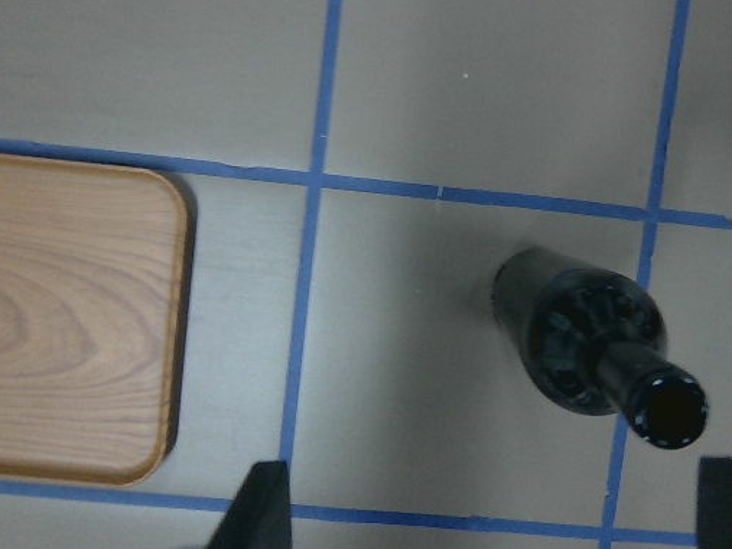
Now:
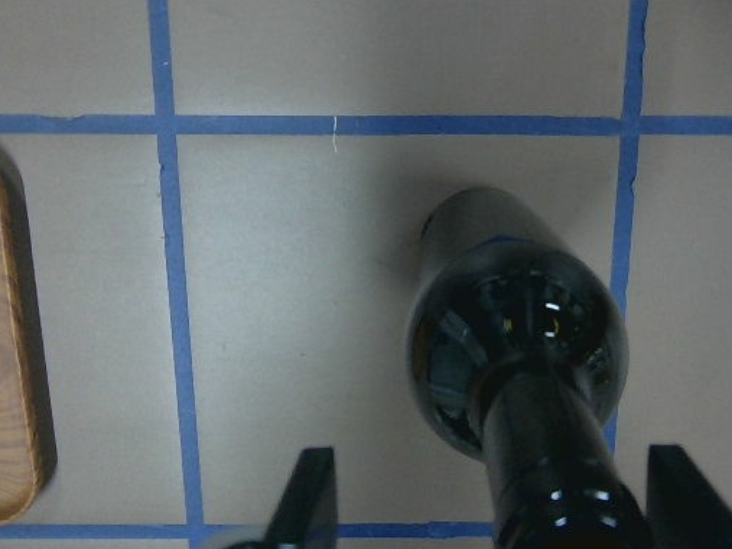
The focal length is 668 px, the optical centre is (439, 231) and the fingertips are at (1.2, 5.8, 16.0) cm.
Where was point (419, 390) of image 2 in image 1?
[534, 363]
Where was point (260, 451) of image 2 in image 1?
[342, 443]
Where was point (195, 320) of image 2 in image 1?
[311, 329]
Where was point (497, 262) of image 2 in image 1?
[582, 281]
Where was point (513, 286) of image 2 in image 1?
[596, 295]
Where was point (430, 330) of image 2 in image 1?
[541, 324]
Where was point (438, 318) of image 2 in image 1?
[547, 316]
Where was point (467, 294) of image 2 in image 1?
[565, 300]
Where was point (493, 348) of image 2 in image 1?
[587, 331]
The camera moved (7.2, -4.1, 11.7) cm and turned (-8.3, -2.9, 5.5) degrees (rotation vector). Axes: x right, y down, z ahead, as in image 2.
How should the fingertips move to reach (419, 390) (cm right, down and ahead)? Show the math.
In image 1: (534, 363)
Lens distortion: small
Corrected for the turn = (534, 363) rotated by (8.3, 2.9, -5.5) degrees = (574, 254)
Parallax in x = 574 - 419 = 155 px
Pixels from centre = 574 - 439 = 135 px
Depth = (focal length × move right - pixels from centre × move ahead) / parallax = (668 × 7.2 - 135 × 11.7) / 155 = (4809.6 - 1579.5) / 155 = 3230.1 / 155 = 20.8 cm
Right of the camera = (x - centre x) × depth / focal length = (419 - 439) × 20.8 / 668 = -0.6 cm
Down from the camera = (y - centre y) × depth / focal length = (390 - 231) × 20.8 / 668 = 5.0 cm
From the fingertips = (right, down, depth) - fingertips = (-0.6, 5.0, 20.8) - (1.2, 5.8, 16.0) = (-1.8, -0.8, 4.8) cm
Is that point where the fingertips would close? no
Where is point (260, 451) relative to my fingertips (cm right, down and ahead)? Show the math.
In image 1: (342, 443)
Lens distortion: small
Corrected for the turn = (342, 443) rotated by (8.3, 2.9, -5.5) degrees = (394, 346)
Parallax in x = 394 - 260 = 134 px
Pixels from centre = 394 - 439 = -45 px
Depth = (focal length × move right - pixels from centre × move ahead) / parallax = (668 × 7.2 - (-45) × 11.7) / 134 = (4809.6 - (-526.5)) / 134 = 5336.1 / 134 = 39.8 cm
Right of the camera = (x - centre x) × depth / focal length = (260 - 439) × 39.8 / 668 = -10.7 cm
Down from the camera = (y - centre y) × depth / focal length = (451 - 231) × 39.8 / 668 = 13.1 cm
From the fingertips = (right, down, depth) - fingertips = (-10.7, 13.1, 39.8) - (1.2, 5.8, 16.0) = (-11.9, 7.3, 23.8) cm
Is that point where the fingertips would close? no
